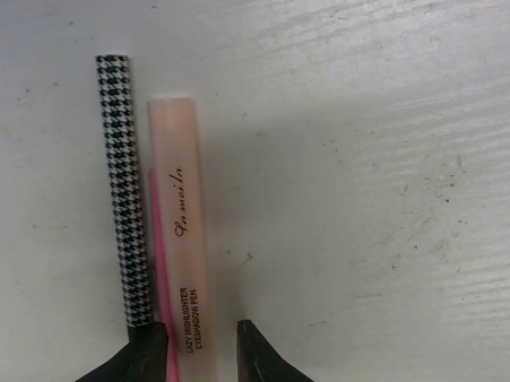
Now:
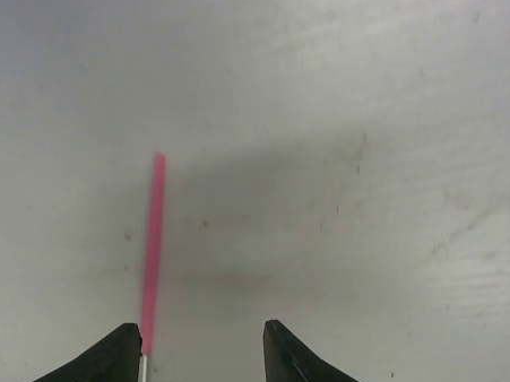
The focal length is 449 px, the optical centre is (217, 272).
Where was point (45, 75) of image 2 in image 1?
[56, 67]
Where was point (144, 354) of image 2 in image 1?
out of view
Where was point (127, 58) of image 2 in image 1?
[158, 49]
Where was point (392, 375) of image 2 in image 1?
out of view
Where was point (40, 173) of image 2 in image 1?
[46, 186]
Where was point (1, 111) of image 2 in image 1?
[1, 109]
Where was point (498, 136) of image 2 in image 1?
out of view
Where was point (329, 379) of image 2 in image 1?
on the gripper
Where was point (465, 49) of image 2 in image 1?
out of view
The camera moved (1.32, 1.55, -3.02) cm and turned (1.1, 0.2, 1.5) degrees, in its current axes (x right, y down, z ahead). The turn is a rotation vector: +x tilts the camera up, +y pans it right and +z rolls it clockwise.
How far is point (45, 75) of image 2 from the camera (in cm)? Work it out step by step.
In image 1: (56, 67)
Lens distortion: small
With the camera's turn undone = (56, 67) rotated by (-1.1, -0.2, -1.5) degrees = (50, 81)
Parallax in y = 81 - 75 = 6 px, too small to triangulate
Estimated depth ~ 16.5 cm
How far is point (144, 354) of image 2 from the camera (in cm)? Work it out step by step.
In image 1: out of view, so can't triangulate
Estimated depth ~ 20.0 cm
